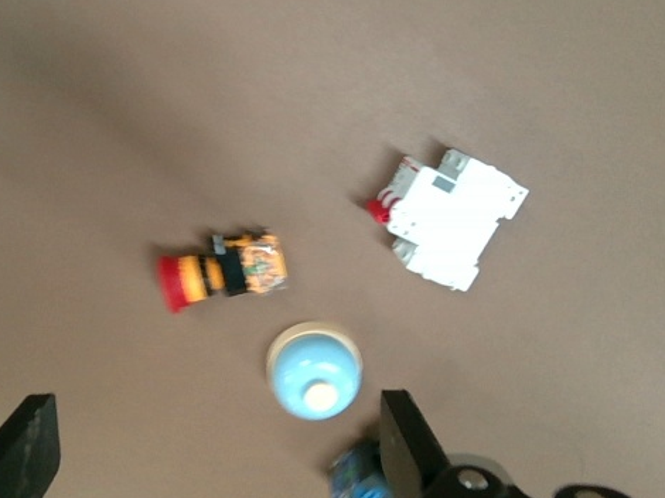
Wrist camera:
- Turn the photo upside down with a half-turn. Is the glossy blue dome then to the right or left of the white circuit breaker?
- right
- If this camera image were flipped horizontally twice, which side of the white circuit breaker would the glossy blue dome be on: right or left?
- left
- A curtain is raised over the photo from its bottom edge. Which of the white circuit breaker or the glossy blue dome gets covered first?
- the glossy blue dome
